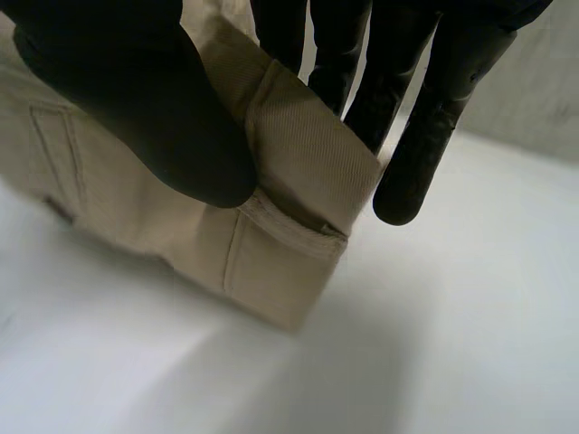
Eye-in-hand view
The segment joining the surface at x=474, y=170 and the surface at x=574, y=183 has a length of 16 centimeters.
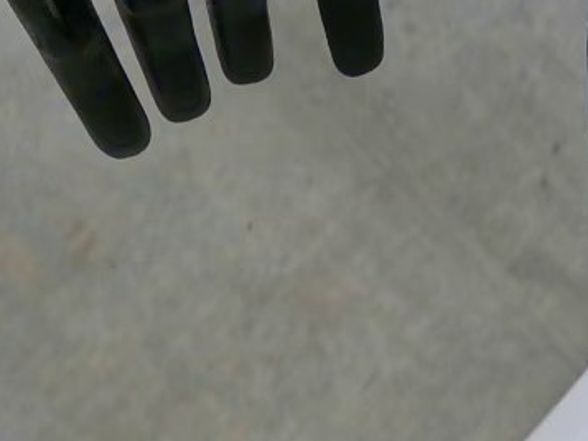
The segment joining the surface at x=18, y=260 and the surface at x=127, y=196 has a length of 11 centimeters.
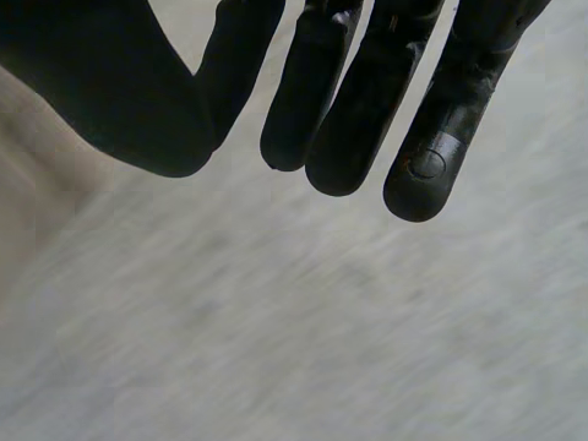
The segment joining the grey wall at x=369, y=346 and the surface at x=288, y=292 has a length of 12 centimeters.
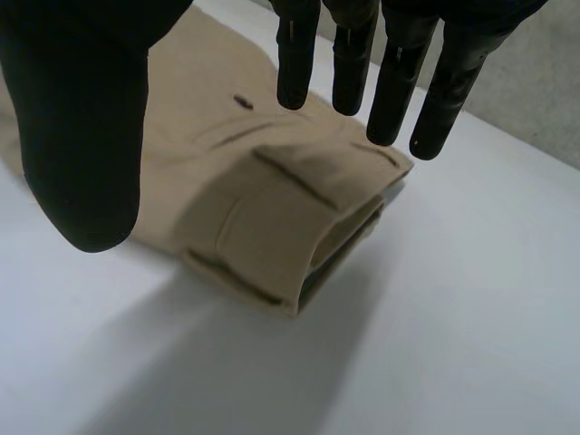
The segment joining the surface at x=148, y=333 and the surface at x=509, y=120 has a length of 65 centimeters.
